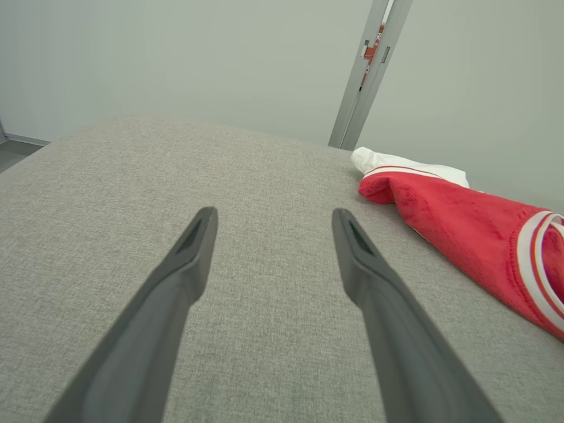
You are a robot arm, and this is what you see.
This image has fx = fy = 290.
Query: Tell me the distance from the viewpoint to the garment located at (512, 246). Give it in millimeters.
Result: Around 255 mm.
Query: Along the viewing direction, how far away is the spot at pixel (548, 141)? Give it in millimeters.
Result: 736 mm, roughly.
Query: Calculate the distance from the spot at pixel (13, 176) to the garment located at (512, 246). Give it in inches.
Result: My estimate is 18.7 in.
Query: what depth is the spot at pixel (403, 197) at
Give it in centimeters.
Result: Approximately 28.5 cm.
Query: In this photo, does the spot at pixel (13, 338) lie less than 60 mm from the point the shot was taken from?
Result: no
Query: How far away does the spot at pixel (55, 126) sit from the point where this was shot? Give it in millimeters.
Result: It's about 767 mm away.
